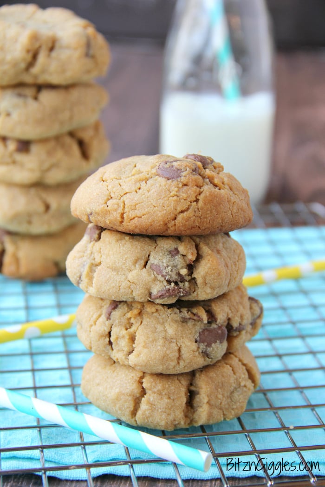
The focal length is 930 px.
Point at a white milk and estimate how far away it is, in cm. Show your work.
Location: (223, 133)
Edges: (161, 106), (270, 156)
Span in pixels = sqrt((270 - 161)^2 + (156 - 106)^2) = 120 px
Real span ≈ 7.2 cm
Depth = focal length * real span / span in pixels = 930 * 7.2 / 120 = 55.8 cm
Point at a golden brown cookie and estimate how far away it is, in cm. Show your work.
Location: (168, 330)
Edges: (78, 335), (260, 323)
Span in pixels = sqrt((260 - 78)^2 + (335 - 323)^2) = 182 px
Real span ≈ 6.5 cm
Depth = focal length * real span / span in pixels = 930 * 6.5 / 182 = 33.2 cm
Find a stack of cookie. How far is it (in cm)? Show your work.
Location: (164, 291)
Edges: (152, 156), (177, 427)
Span in pixels = sqrt((177 - 152)^2 + (427 - 156)^2) = 272 px
Real span ≈ 9.6 cm
Depth = focal length * real span / span in pixels = 930 * 9.6 / 272 = 32.8 cm
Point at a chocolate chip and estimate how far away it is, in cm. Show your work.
Location: (170, 292)
Edges: (150, 295), (188, 291)
Span in pixels = sqrt((188 - 150)^2 + (295 - 291)^2) = 38 px
Real span ≈ 1.3 cm
Depth = focal length * real span / span in pixels = 930 * 1.3 / 38 = 31.8 cm
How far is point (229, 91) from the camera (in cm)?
55.1
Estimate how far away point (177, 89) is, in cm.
56.4
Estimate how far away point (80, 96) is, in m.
0.44
